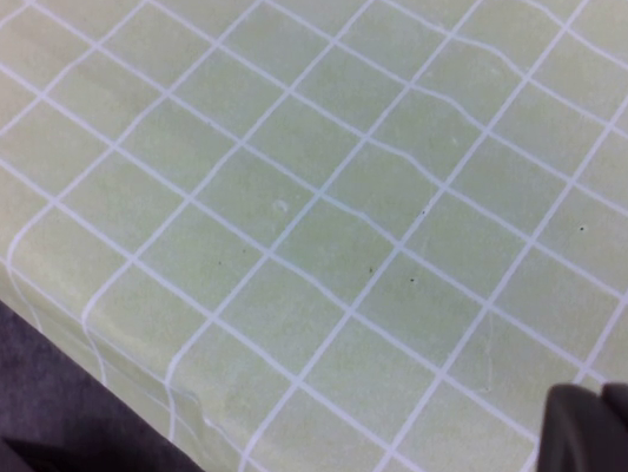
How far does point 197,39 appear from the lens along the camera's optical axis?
372 mm

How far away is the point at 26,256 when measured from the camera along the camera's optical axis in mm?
321

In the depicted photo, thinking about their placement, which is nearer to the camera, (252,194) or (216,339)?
(216,339)

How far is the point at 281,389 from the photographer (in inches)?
11.80

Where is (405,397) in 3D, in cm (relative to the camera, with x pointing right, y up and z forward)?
(3.9, -6.8, 30.1)

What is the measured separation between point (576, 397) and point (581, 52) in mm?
312

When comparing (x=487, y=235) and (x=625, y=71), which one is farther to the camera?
(x=625, y=71)

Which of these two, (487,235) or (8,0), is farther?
(8,0)

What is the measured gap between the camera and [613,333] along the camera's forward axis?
1.039 feet

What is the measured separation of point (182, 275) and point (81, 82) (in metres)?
0.117

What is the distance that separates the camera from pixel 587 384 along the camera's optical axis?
30.6cm

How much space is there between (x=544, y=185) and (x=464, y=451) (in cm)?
13.3

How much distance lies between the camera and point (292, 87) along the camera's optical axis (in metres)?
0.363

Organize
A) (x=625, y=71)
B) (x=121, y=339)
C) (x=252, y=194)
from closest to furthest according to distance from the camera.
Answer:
(x=121, y=339)
(x=252, y=194)
(x=625, y=71)

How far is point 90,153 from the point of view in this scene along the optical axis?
342 mm

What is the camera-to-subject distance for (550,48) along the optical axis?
378 millimetres

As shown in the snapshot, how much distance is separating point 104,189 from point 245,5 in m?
0.127

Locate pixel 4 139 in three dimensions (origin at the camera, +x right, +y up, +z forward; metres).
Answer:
(-0.147, 0.046, 0.343)

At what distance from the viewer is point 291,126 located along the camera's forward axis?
1.159 ft

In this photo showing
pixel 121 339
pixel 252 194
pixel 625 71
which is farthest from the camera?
pixel 625 71

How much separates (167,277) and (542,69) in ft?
0.714

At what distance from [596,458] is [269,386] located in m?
0.219

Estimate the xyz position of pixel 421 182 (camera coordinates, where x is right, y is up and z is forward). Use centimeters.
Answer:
(5.1, 2.6, 34.3)
